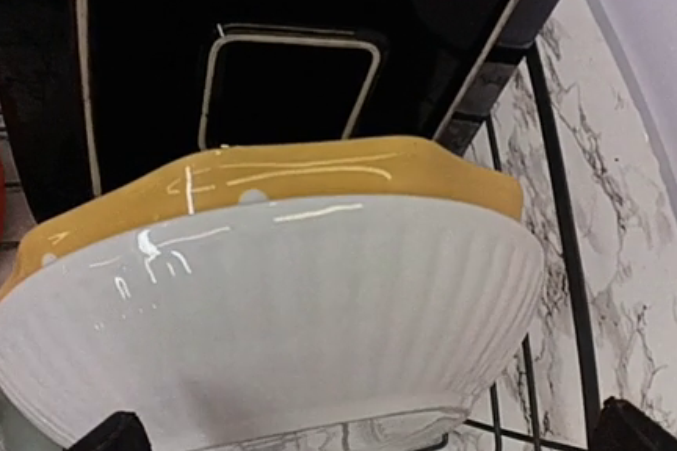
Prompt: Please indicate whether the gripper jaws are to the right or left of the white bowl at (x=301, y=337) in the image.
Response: right

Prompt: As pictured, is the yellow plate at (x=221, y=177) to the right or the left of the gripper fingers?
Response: left

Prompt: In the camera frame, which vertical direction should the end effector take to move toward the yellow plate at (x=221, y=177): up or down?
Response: up

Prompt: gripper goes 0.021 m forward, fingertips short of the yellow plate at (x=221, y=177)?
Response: yes

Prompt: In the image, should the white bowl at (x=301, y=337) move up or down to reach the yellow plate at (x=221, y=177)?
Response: up

